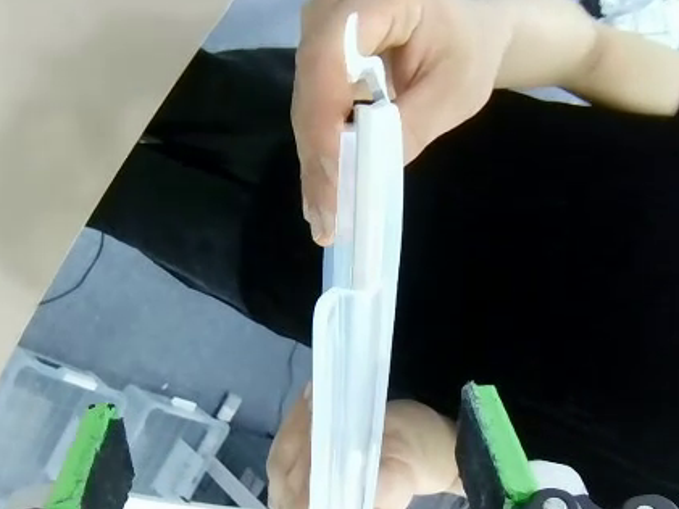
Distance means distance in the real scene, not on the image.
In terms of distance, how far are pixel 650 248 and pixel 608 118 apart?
10.8cm

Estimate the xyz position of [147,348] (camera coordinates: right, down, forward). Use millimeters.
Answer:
(-595, 294, 1741)

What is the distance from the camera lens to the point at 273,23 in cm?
166.8

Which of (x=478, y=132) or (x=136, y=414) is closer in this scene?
(x=478, y=132)

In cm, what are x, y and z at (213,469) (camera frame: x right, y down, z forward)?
(-43.0, 75.3, 192.0)

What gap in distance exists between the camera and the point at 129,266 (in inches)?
63.64

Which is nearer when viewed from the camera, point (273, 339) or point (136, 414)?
point (136, 414)

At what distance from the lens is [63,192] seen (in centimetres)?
48.8

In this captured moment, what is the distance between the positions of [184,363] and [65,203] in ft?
4.784

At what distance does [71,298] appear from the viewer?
1499 mm

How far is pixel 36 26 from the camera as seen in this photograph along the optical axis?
41.9 centimetres

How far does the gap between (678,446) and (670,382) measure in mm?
46

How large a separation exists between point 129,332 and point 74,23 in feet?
4.477

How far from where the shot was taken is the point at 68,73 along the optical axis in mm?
455

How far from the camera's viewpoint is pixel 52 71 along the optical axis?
17.48 inches

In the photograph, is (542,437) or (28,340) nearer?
(542,437)

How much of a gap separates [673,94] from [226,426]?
6.083 feet

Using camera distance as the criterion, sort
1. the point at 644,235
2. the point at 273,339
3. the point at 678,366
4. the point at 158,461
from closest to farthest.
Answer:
the point at 678,366 < the point at 644,235 < the point at 158,461 < the point at 273,339

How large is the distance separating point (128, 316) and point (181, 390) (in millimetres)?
376

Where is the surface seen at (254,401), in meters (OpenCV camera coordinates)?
(-0.323, 0.566, 2.180)

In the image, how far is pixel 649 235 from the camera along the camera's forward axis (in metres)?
0.381

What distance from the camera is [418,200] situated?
1.647 feet

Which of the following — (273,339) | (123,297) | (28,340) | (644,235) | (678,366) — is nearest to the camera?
(678,366)
